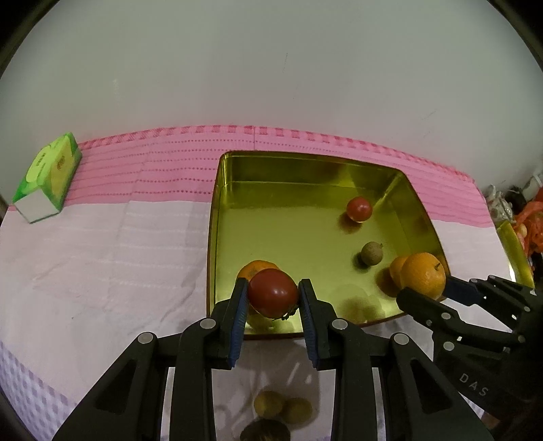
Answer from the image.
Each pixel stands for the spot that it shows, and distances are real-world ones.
* **Euclidean the point at 268,405–the point at 317,258:** 15 centimetres
* **the point at 326,385-the point at 188,227 closer to camera:** The point at 326,385
* **sensor-to-point at 268,405 distance:** 11 centimetres
* **depth to the point at 317,258:** 21 centimetres
